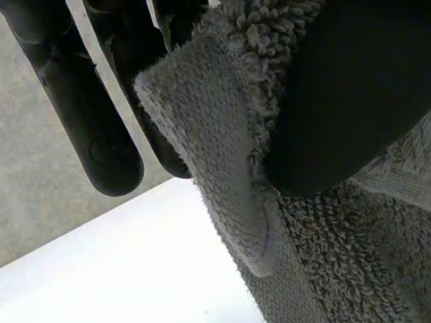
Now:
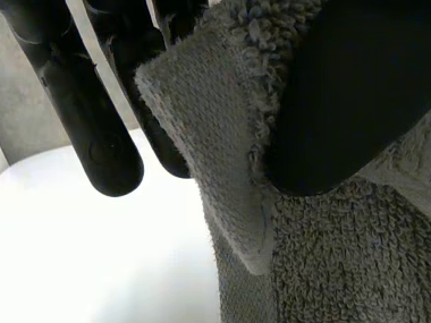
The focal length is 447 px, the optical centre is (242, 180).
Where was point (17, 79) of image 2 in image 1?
out of view
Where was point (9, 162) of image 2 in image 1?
out of view
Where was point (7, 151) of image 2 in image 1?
out of view
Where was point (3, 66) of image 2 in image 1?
out of view
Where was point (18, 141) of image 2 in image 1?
out of view
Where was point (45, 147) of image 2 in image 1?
out of view
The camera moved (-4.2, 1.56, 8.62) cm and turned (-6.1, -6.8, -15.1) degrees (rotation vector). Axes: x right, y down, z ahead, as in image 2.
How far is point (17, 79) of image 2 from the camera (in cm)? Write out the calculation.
In image 1: out of view, so can't triangulate
Depth by eye ≈ 56.6 cm
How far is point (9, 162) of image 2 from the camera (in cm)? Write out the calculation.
In image 1: out of view, so can't triangulate
Depth by eye ≈ 60.0 cm
